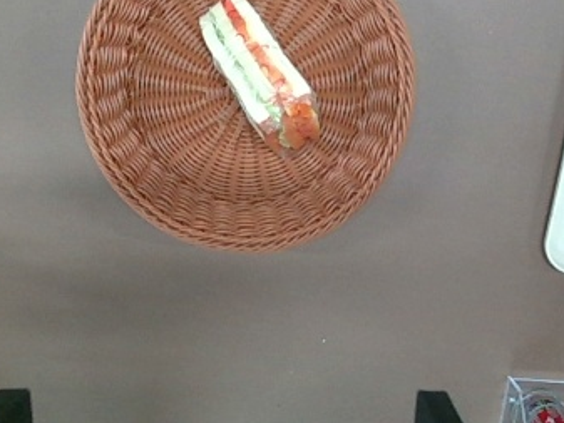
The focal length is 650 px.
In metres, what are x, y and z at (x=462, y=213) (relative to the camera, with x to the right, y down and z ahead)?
(0.182, 0.001, 0.655)

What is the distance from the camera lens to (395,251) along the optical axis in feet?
2.178

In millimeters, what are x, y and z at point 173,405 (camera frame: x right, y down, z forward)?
(-117, 208, 701)

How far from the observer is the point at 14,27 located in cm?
59.4

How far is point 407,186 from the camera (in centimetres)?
64.6

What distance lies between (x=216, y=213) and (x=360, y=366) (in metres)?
0.234

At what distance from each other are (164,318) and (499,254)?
0.351m

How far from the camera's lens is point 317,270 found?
26.21 inches

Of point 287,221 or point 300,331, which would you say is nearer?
point 287,221

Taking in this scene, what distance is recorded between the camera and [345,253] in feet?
2.173

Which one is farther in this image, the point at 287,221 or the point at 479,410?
the point at 479,410

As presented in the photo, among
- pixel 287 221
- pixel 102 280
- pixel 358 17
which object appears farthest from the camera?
pixel 102 280

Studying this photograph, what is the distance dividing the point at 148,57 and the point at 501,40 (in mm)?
333

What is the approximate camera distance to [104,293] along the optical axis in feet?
2.182

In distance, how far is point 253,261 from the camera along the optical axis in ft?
2.169

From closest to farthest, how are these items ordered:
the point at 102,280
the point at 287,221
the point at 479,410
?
the point at 287,221 < the point at 102,280 < the point at 479,410

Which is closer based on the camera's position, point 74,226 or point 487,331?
point 74,226

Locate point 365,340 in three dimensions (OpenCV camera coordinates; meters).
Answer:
(0.088, 0.135, 0.689)

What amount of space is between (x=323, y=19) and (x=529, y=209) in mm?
283

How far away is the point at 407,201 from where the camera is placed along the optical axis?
2.133 feet

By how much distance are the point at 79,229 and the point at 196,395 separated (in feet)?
0.709

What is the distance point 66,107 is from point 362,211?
30.5cm

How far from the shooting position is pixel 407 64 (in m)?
0.560
